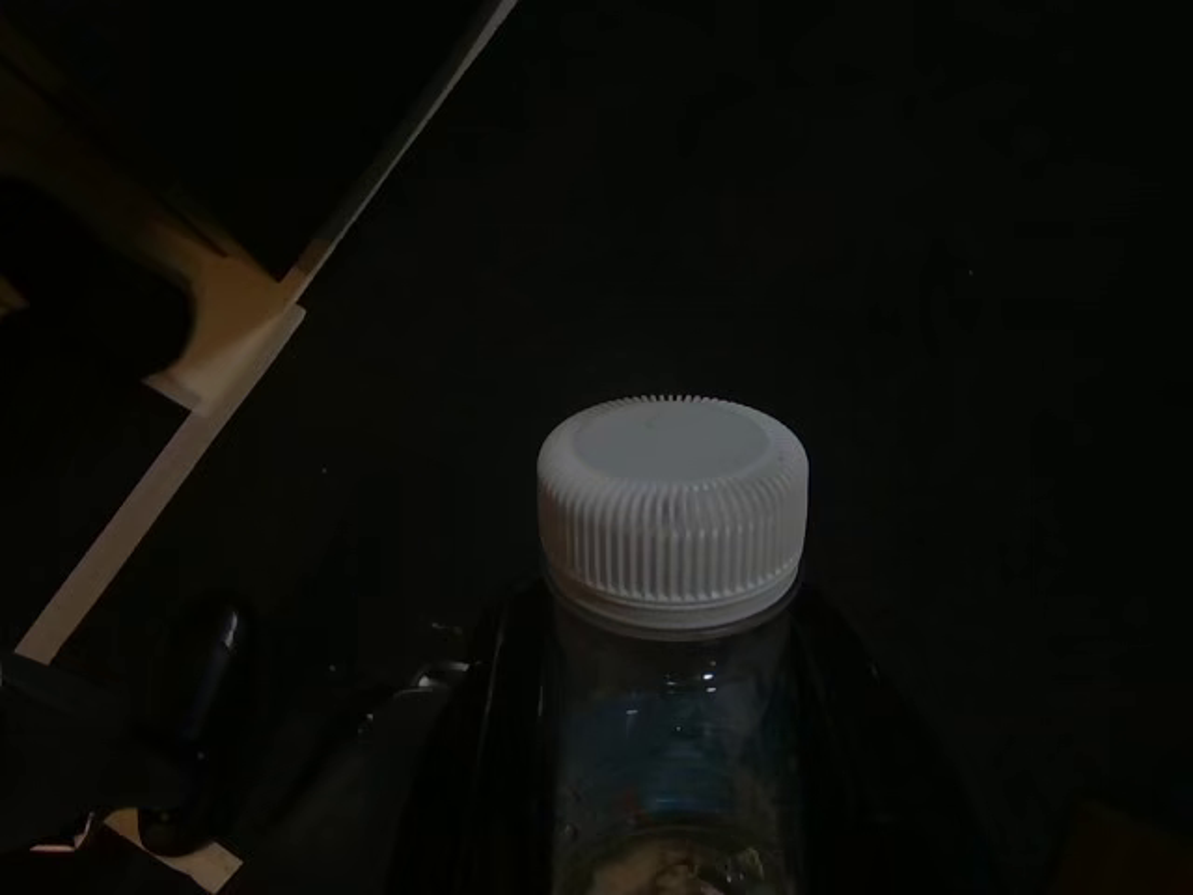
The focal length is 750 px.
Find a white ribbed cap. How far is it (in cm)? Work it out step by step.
Pixel: (673, 498)
Edges: (539, 516), (806, 516)
Span in the image = 806 - 539 = 267 px
Real span ≈ 2.6 cm
Depth = focal length × real span / span in the image = 750 × 2.6 / 267 = 7.3 cm
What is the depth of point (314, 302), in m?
0.583
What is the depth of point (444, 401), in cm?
56.4
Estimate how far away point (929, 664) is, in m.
0.516
